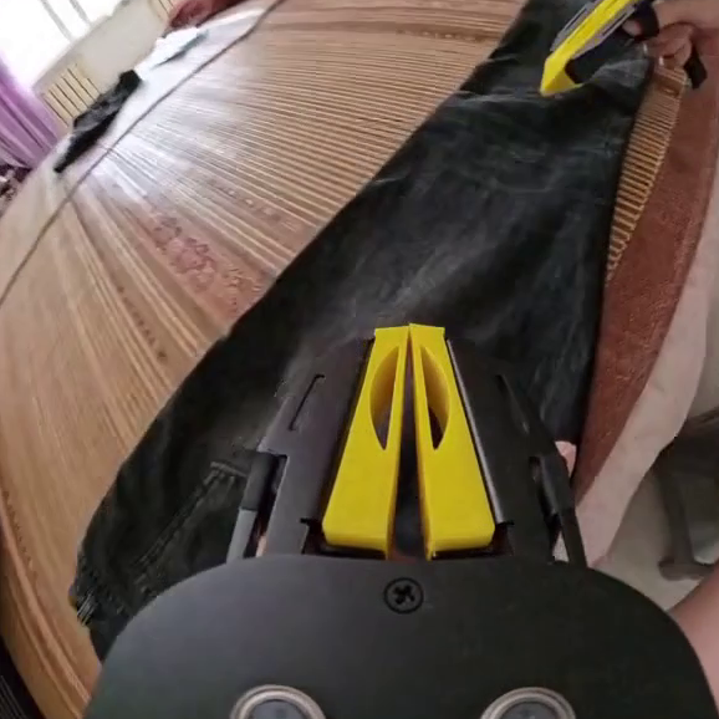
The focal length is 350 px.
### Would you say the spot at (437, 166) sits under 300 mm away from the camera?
No.

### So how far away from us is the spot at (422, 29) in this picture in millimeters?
608 mm.

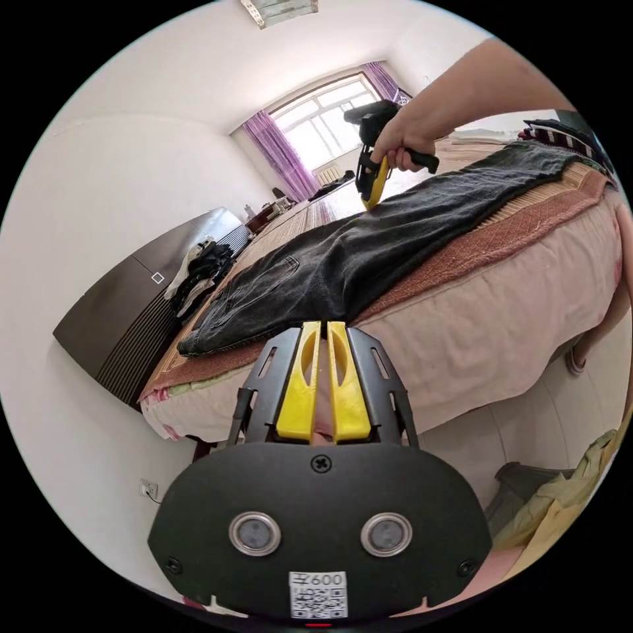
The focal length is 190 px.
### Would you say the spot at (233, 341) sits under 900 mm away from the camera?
Yes.

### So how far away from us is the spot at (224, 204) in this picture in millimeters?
2782 mm.

